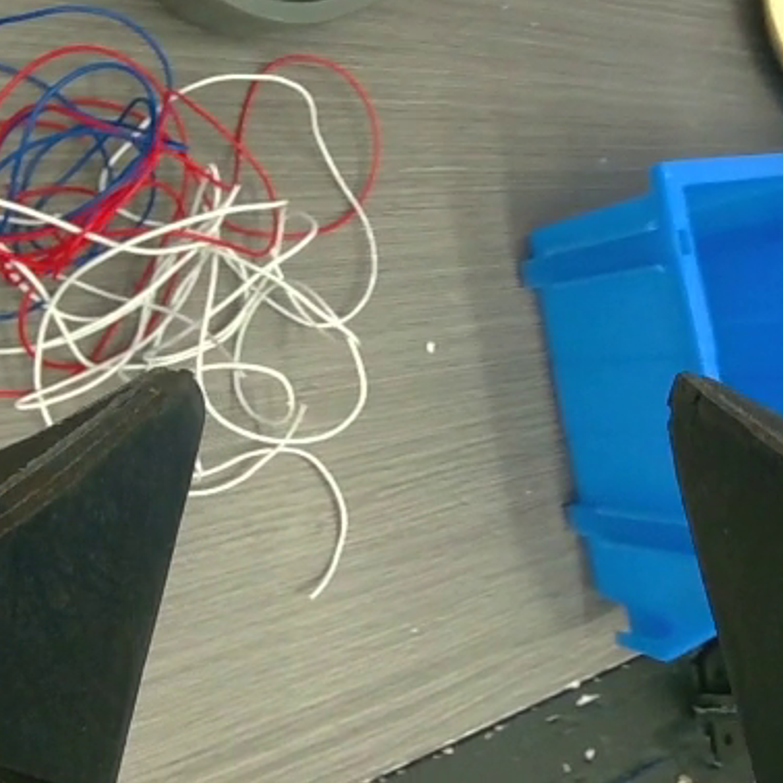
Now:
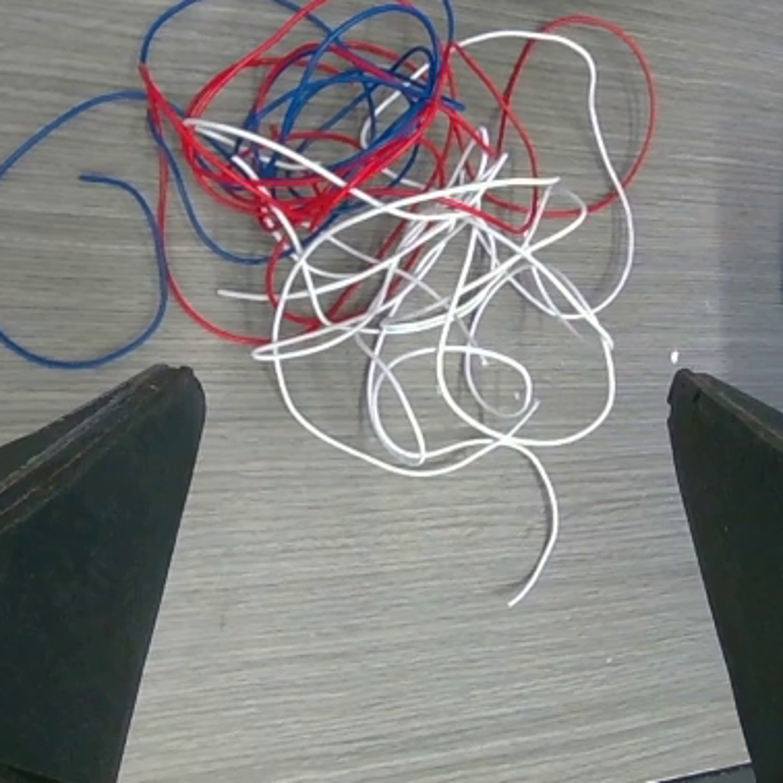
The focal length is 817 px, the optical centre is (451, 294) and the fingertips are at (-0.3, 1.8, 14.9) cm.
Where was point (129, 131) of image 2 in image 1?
out of view
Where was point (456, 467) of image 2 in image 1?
[241, 479]
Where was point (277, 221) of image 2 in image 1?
[21, 274]
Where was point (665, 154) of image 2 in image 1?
[395, 169]
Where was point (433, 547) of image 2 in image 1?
[231, 559]
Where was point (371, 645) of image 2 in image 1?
[183, 664]
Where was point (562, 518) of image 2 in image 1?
[350, 510]
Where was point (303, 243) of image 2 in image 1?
[51, 292]
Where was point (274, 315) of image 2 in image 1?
[33, 365]
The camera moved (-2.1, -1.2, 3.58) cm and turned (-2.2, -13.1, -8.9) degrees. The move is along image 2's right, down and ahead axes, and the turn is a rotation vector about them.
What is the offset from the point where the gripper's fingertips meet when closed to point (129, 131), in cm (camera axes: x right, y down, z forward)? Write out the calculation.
In image 1: out of view, so can't triangulate
Estimated depth ≈ 27.9 cm
Right of the camera = (x − centre x) × depth ÷ focal length = (129 − 451) × 27.9 ÷ 817 = -11.0 cm
Down from the camera = (y − centre y) × depth ÷ focal length = (131 − 294) × 27.9 ÷ 817 = -5.6 cm
Offset = (right, down, depth) − fingertips = (-11.0, -5.6, 27.9) − (-0.3, 1.8, 14.9) = (-10.7, -7.4, 13.0) cm
Would closing now pinch that exact spot? no
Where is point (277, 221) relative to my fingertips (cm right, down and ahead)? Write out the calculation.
In image 1: (21, 274)
Lens distortion: small, but there's too little parallax to triangulate reliably
Estimated depth ≈ 27.9 cm
Right of the camera = (x − centre x) × depth ÷ focal length = (277 − 451) × 27.9 ÷ 817 = -5.9 cm
Down from the camera = (y − centre y) × depth ÷ focal length = (221 − 294) × 27.9 ÷ 817 = -2.5 cm
Offset = (right, down, depth) − fingertips = (-5.9, -2.5, 27.9) − (-0.3, 1.8, 14.9) = (-5.6, -4.3, 13.0) cm
Would closing now pinch that exact spot? no
